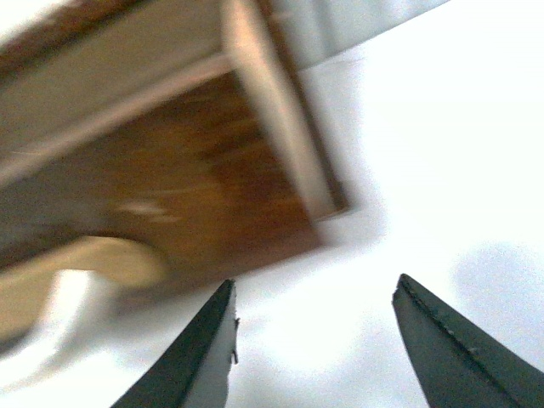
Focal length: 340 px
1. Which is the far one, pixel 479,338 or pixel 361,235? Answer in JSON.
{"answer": "pixel 361,235"}
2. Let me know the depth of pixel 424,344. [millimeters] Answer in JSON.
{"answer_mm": 85}
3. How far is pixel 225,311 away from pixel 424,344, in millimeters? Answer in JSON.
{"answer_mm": 51}
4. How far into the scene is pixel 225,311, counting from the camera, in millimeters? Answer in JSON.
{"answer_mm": 87}
